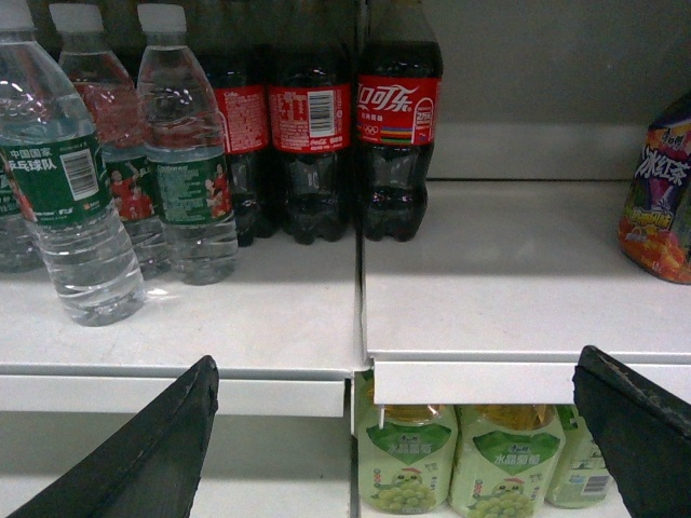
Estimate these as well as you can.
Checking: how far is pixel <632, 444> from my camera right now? about 8.2 centimeters
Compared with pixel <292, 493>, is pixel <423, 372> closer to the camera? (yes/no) yes
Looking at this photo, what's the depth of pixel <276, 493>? about 49.2 centimeters
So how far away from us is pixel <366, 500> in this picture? about 45.9 centimeters
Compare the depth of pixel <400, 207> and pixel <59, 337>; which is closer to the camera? pixel <59, 337>
